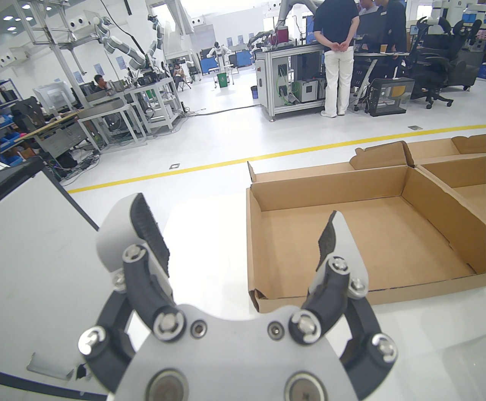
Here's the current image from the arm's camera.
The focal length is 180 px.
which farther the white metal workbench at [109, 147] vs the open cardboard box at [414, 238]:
the white metal workbench
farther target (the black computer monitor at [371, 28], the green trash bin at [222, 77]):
the green trash bin
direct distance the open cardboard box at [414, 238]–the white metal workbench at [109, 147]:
434.3 centimeters
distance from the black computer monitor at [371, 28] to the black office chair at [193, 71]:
529.6 centimeters
